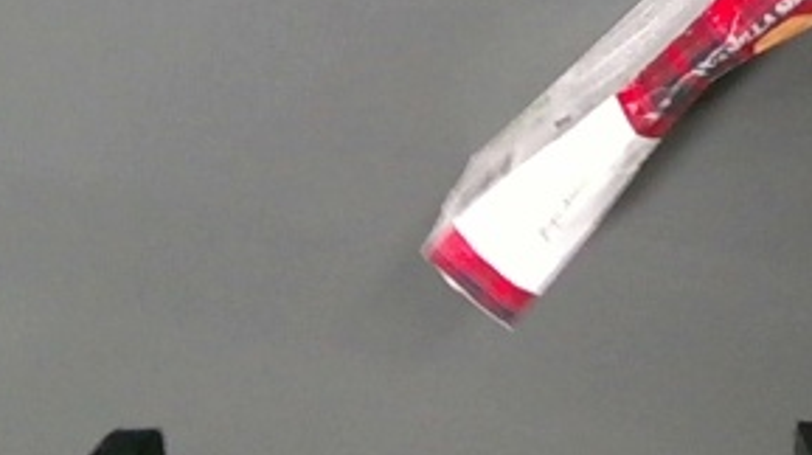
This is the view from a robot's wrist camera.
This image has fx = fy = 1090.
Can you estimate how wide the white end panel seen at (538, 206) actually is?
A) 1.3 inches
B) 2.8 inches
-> A) 1.3 inches
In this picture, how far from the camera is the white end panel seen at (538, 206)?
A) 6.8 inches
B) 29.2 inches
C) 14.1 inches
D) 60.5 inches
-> C) 14.1 inches
